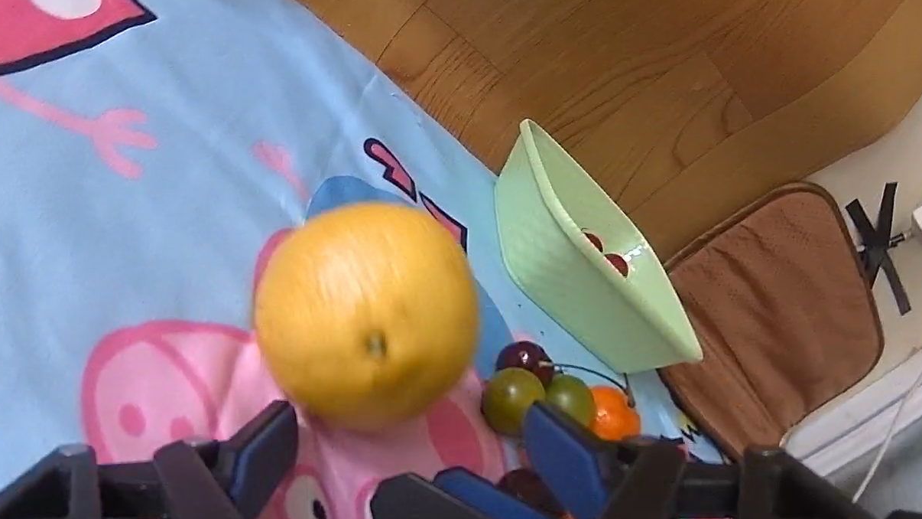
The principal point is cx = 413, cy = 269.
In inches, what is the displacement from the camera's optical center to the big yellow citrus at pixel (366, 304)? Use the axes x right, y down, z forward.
-0.5, 0.2, 5.6
